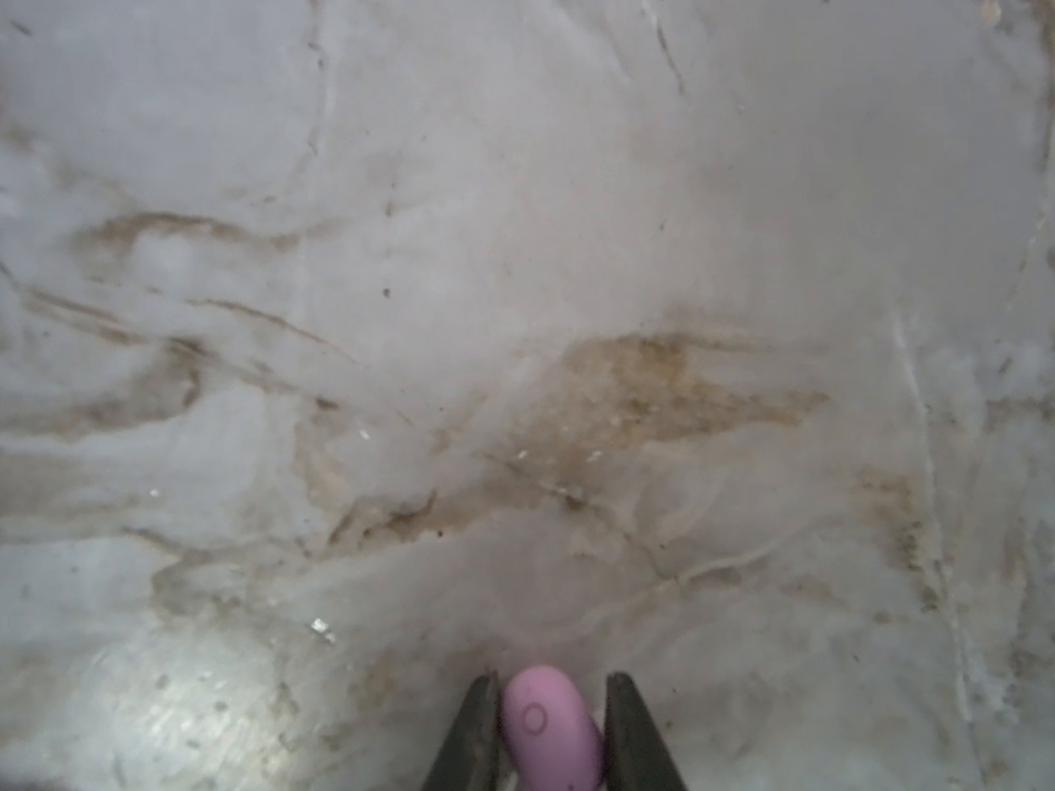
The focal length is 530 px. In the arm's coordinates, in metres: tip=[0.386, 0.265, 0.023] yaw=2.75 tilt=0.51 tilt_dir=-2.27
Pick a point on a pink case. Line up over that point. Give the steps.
Pink case: pixel (552, 737)
Spot straight below the gripper: (547, 705)
Error right in the picture ≈ 0.000 m
Error up in the picture ≈ -0.001 m
Picture right, in the arm's axes = (cos(yaw), sin(yaw)) = (cos(2.75), sin(2.75)) = (-0.924, 0.382)
Picture up, in the arm's axes = (-sin(yaw), cos(yaw)) = (-0.382, -0.924)
Move = error right × picture right + error up × picture up = 0.000 × (-0.924, 0.382) + (-0.001) × (-0.382, -0.924) = (0.000, 0.001) m
New position = tip + move = (0.386, 0.265) + (0.000, 0.001) = (0.386, 0.266) m
Distance to move = √(0.000² + 0.001²) = 0.001 m
Lined up to begin with (within 0.02 m)? 0.001 < 0.02, so yes
